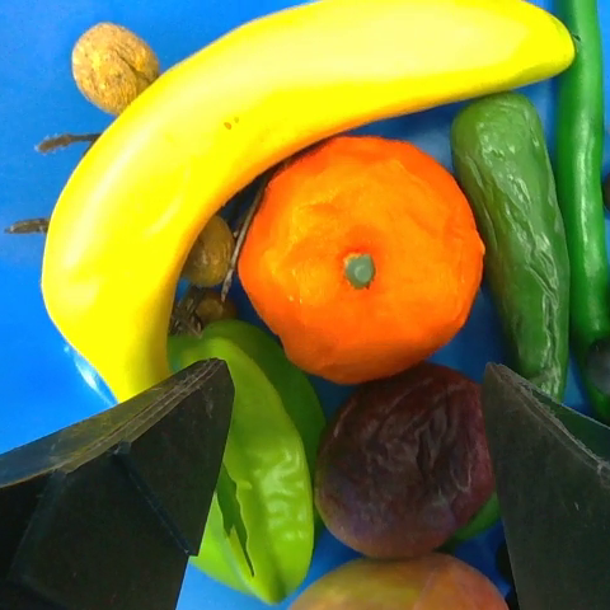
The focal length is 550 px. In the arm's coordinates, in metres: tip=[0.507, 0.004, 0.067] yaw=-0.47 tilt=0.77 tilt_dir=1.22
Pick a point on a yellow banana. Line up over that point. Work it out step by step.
Yellow banana: pixel (334, 64)
Spot straight below the gripper: (354, 370)
Gap right in the picture ≈ -0.003 m
Gap up in the picture ≈ 0.076 m
Picture right, in the arm's axes = (cos(yaw), sin(yaw)) = (cos(-0.47), sin(-0.47)) = (0.892, -0.453)
Picture up, in the arm's axes = (-sin(yaw), cos(yaw)) = (0.453, 0.892)
Move = gap right · picture right + gap up · picture up = -0.003 · (0.892, -0.453) + 0.076 · (0.453, 0.892) = (0.032, 0.069) m
Target = tip + move = (0.507, 0.004) + (0.032, 0.069) = (0.539, 0.073) m
Length of the move = √(0.032² + 0.069²) = 0.076 m
Already lined up (within 0.02 m)? 0.076 ≥ 0.02, so no
